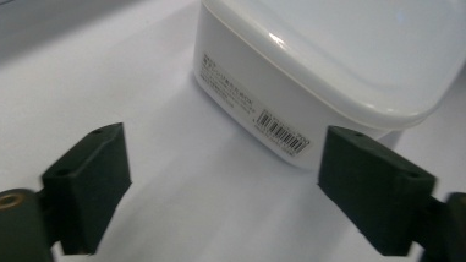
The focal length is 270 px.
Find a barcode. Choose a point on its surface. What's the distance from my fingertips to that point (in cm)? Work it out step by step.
Where the fingertips would meet: pixel (230, 151), depth ≈ 11.2 cm
Barcode: pixel (290, 140), depth ≈ 13.6 cm
Ahead = object depth - fingertip depth = 13.6 - 11.2 = 2.4 cm
Right of the fingertips ≈ 3.3 cm
Down from the fingertips ≈ -0.6 cm
Straight-line distance = √(ahead² + right² + down²) = √(2.4² + 3.3² + (-0.6)²) = 4.1 cm
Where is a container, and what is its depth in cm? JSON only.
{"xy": [308, 64], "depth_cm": 10.3}
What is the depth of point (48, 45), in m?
0.16
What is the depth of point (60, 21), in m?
0.17
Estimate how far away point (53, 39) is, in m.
0.16
